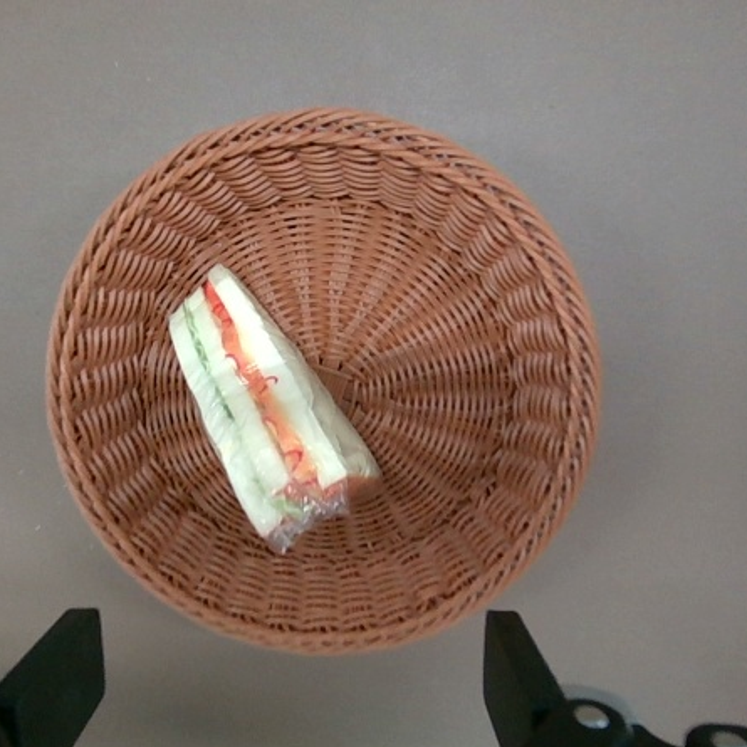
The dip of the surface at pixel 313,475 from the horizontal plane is 21°.
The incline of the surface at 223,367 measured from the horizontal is 44°.
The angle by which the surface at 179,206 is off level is 61°.
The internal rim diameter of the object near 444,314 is 27.3cm.
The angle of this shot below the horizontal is 80°.
